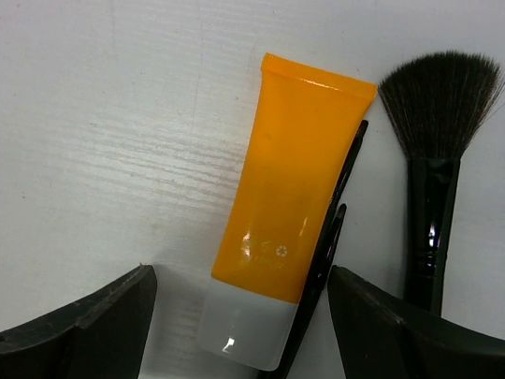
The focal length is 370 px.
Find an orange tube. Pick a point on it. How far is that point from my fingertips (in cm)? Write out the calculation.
Where the fingertips would meet: pixel (240, 274), depth ≈ 14.9 cm
Orange tube: pixel (290, 178), depth ≈ 13.6 cm
Ahead = object depth - fingertip depth = 13.6 - 14.9 = -1.3 cm
Right of the fingertips ≈ 1.8 cm
Down from the fingertips ≈ -3.7 cm
Straight-line distance = √(ahead² + right² + down²) = √((-1.3)² + 1.8² + (-3.7)²) = 4.3 cm
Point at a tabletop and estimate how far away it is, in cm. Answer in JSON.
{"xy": [84, 122], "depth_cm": 15.2}
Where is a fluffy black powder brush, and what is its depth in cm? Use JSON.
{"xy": [437, 122], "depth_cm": 13.8}
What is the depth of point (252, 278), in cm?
13.6
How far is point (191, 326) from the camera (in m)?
0.15
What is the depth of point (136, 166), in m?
0.15
